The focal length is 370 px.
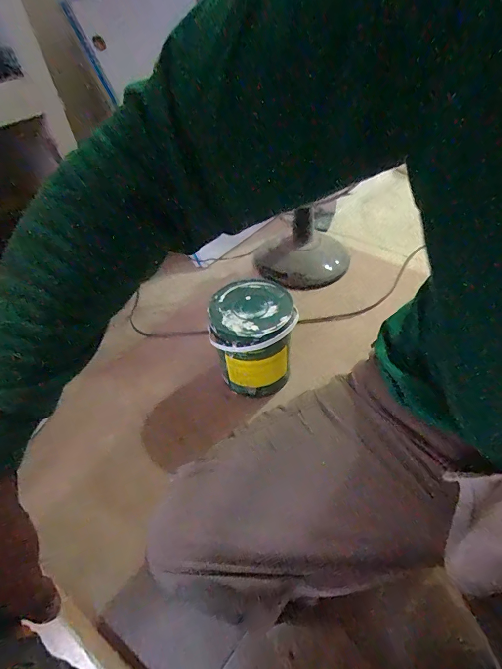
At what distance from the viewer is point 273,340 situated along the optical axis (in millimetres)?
685

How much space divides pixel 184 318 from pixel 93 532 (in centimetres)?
53.4

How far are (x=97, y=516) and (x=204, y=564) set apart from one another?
0.39m

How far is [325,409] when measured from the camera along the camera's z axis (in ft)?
1.50

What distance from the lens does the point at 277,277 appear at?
107.5cm

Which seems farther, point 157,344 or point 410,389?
point 157,344

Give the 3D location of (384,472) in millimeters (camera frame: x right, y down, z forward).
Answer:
(139, 144, 386)

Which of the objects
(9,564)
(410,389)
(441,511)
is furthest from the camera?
(410,389)

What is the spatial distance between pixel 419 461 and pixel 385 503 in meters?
0.05

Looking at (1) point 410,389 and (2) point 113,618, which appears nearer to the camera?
(1) point 410,389

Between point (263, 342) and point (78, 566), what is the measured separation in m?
0.52

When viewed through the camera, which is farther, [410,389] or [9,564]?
[410,389]

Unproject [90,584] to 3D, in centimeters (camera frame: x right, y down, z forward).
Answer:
(-28.1, 43.8, 64.7)

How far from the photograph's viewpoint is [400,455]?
1.259ft

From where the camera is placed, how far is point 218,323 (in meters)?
0.72

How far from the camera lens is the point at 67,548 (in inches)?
26.29

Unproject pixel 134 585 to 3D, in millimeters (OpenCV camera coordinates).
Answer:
(-210, 453, 666)

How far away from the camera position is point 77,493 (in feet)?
2.34

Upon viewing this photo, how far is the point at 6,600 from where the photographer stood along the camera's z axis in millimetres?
230

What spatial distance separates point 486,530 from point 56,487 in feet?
2.32

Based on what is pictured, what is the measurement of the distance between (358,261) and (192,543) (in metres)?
0.94

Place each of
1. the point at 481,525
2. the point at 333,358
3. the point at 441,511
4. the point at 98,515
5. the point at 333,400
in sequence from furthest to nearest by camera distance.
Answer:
the point at 333,358 > the point at 98,515 > the point at 333,400 > the point at 441,511 > the point at 481,525

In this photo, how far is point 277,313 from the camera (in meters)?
0.72
